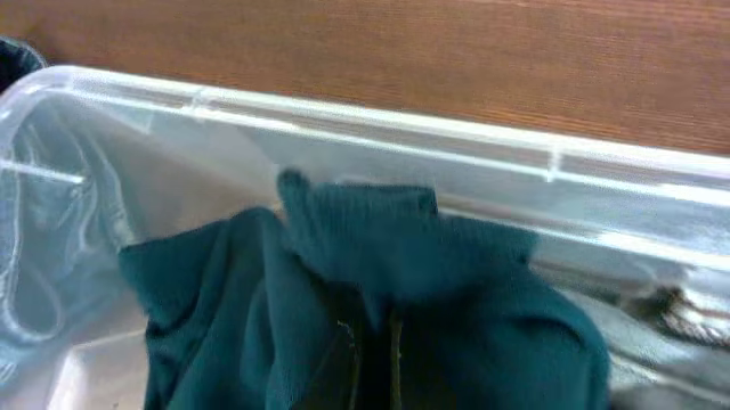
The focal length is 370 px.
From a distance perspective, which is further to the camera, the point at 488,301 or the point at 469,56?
the point at 469,56

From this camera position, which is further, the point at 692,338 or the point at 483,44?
the point at 483,44

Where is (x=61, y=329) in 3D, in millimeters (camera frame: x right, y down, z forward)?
(-188, 79, 229)

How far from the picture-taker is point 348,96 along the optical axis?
0.776 ft

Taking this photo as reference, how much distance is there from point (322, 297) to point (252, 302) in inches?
1.56

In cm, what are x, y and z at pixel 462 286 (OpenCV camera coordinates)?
(3.1, 2.5, 11.4)

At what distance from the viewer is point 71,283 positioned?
230 millimetres

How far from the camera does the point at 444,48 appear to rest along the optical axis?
224 mm

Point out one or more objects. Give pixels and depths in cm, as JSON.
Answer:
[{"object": "teal garment", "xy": [457, 284], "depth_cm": 11.4}]

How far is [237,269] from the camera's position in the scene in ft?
0.506

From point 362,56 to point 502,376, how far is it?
20.0cm

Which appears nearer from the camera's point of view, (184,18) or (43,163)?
(43,163)

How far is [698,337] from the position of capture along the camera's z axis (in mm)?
125

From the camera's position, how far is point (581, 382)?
10.6 centimetres

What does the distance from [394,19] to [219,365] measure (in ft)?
0.710

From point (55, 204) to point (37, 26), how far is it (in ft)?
0.678

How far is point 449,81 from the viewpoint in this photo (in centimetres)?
22.0

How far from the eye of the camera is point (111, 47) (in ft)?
0.984
